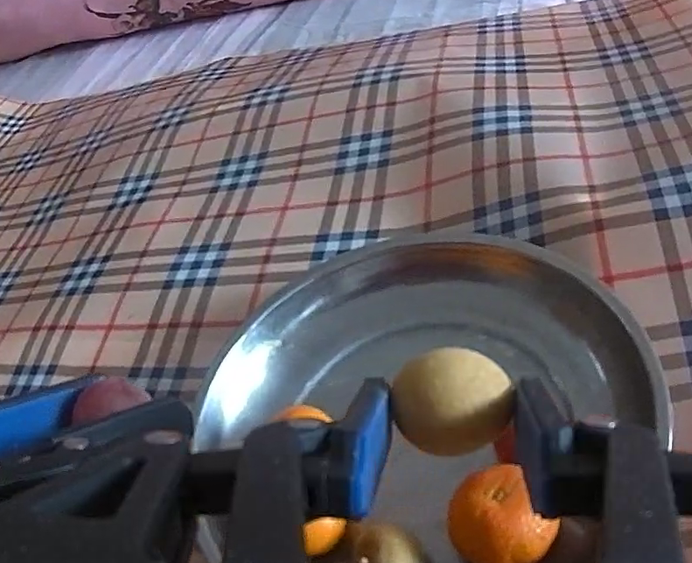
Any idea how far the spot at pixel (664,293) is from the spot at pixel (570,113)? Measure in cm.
The distance is about 17.1 centimetres.
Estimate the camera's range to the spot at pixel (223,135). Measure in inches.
About 20.7 inches.
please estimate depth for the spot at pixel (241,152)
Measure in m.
About 0.503 metres.
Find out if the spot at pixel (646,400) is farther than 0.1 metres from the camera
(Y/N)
Y.
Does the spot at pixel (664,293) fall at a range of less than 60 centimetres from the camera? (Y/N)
Y.
